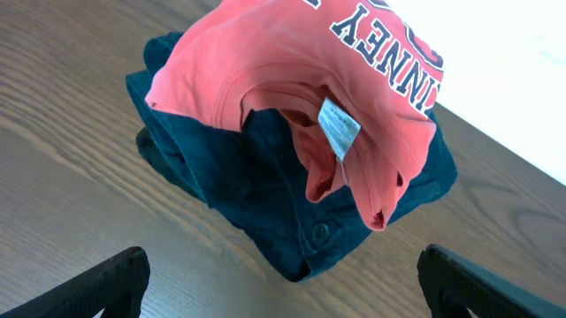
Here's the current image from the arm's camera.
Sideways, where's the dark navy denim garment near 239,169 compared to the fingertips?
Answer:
left by 37 mm
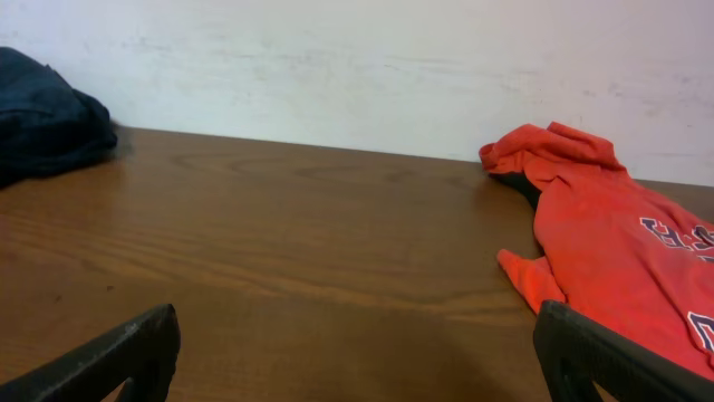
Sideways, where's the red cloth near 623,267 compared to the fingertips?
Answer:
right by 259 mm
